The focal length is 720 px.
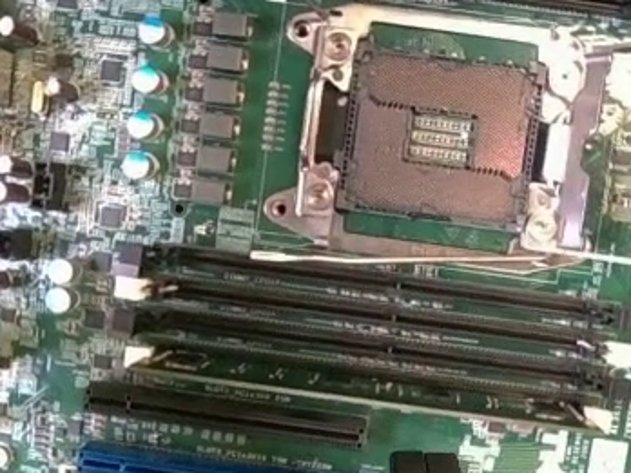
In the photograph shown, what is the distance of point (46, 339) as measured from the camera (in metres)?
0.239

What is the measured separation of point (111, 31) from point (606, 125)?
158 mm

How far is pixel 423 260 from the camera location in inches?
8.69

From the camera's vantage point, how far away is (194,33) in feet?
0.756

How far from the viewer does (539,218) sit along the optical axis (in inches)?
8.49

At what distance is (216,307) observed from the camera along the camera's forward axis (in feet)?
0.755

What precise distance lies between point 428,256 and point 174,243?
8.0 centimetres

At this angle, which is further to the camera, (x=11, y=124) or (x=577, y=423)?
(x=11, y=124)

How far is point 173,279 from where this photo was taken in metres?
0.227

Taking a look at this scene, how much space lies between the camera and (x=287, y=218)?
0.228 meters

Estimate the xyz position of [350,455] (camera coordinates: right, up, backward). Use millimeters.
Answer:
(12, -72, -229)

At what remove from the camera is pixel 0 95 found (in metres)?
0.234

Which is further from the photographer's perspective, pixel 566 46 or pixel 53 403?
pixel 53 403

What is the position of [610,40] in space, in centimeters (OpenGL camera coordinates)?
(9.1, 6.0, -21.6)

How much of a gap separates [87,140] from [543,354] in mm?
160

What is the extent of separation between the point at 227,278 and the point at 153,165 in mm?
42

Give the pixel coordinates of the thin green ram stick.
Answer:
[378, 390]
